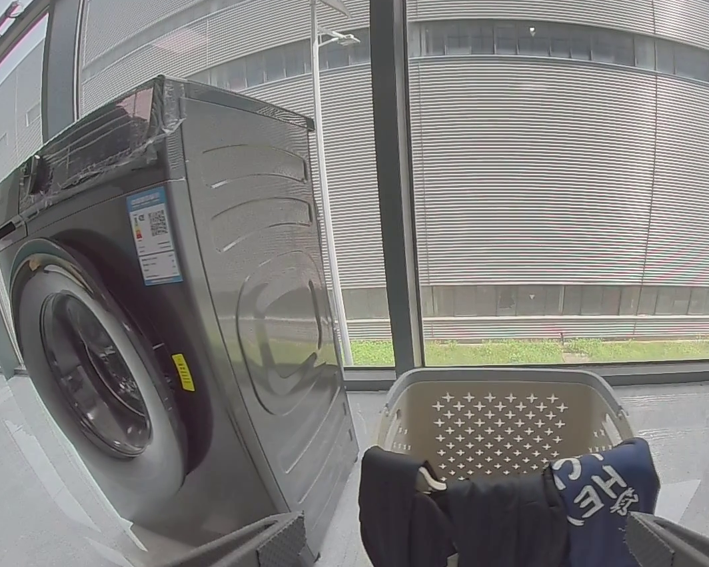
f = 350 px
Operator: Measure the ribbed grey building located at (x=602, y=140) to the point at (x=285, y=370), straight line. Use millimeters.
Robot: 1082 millimetres
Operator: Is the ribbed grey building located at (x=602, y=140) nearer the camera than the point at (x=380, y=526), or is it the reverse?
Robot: the point at (x=380, y=526)
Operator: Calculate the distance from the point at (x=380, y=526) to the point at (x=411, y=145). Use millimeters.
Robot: 1002 millimetres
